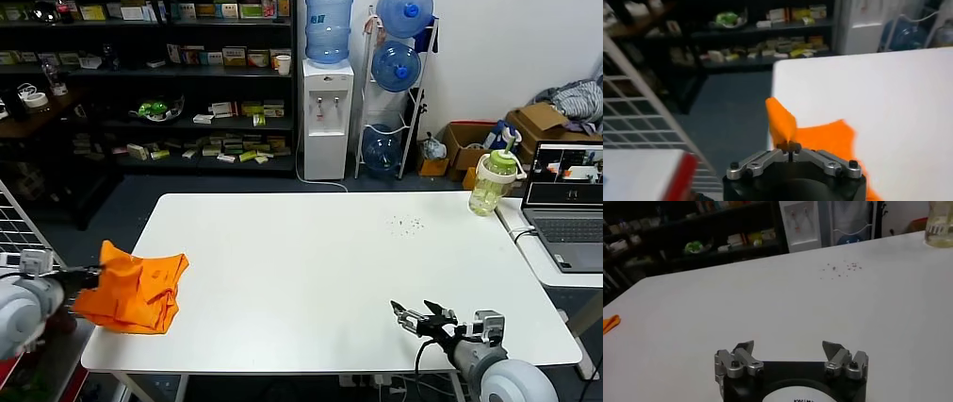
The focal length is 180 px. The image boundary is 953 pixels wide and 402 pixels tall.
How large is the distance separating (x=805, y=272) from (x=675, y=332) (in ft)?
1.281

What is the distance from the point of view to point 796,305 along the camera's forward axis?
42.7cm

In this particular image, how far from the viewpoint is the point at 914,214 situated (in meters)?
1.636

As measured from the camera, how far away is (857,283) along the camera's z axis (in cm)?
43.5

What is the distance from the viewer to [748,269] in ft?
2.088

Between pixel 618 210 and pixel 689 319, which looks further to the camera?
pixel 618 210

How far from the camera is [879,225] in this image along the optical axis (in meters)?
1.639

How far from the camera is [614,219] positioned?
2098mm

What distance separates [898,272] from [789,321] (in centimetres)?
29.4

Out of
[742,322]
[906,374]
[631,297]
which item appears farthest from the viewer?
[631,297]

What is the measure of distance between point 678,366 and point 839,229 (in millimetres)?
1863

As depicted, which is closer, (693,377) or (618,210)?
(693,377)

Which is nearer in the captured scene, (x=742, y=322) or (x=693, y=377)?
(x=693, y=377)

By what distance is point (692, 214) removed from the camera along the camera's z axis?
1.841 meters

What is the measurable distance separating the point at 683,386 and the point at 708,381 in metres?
0.049

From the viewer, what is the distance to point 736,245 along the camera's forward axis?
1.933 m

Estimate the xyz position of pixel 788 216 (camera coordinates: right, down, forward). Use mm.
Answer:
(71, -706, 1469)

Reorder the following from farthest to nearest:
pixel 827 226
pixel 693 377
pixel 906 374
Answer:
1. pixel 827 226
2. pixel 693 377
3. pixel 906 374

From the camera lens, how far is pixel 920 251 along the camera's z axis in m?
0.477

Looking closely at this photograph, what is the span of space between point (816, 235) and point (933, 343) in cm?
142.2

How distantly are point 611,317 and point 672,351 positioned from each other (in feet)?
1.247

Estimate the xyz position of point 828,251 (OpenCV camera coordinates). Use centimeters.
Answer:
(16.4, -17.3, 60.2)

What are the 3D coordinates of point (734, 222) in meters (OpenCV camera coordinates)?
(-0.490, -0.863, 1.916)
